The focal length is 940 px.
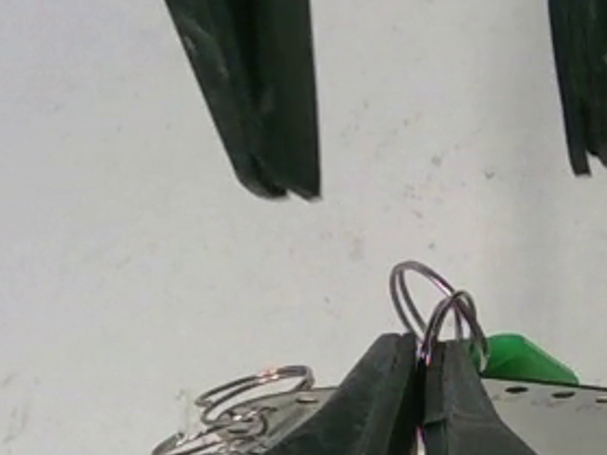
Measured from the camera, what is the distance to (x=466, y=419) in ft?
0.348

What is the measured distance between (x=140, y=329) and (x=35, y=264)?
0.126m

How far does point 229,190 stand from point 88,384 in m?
0.142

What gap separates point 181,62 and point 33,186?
0.142 m

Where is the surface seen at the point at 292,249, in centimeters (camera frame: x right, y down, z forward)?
(-0.4, 1.2, 52.2)

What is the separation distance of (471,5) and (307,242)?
0.519 feet

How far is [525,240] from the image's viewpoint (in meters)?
0.433

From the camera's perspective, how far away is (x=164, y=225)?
597 mm

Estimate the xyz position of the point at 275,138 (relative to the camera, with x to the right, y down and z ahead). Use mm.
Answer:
(-3, -13, 136)

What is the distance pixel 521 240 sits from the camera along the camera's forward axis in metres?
0.434

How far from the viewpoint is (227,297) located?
0.539 metres

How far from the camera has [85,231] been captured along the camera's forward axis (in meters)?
0.642

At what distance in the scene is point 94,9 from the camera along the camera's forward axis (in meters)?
0.751

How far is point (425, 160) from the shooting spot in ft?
1.609
